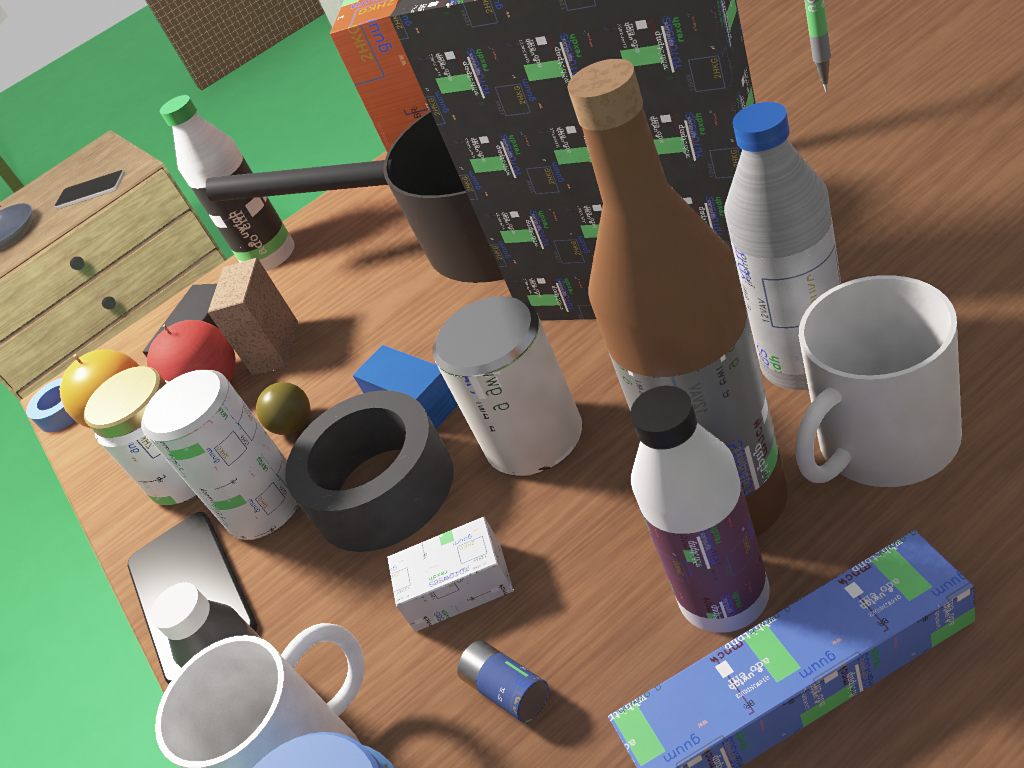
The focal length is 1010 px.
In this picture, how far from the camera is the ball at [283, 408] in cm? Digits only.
79.7
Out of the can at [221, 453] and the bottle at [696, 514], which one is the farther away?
can
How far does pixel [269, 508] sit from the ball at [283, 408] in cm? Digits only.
9.5
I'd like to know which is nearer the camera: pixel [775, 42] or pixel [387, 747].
pixel [387, 747]
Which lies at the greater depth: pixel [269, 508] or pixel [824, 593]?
pixel [269, 508]
